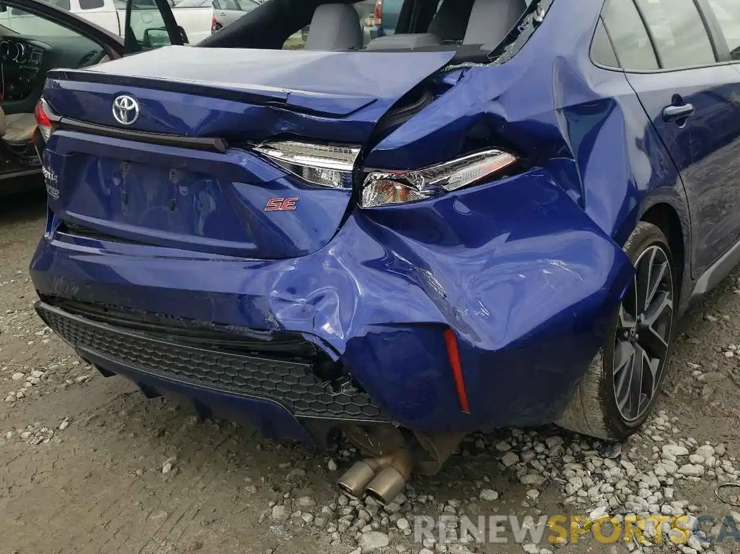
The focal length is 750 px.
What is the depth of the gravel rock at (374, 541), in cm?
208.0
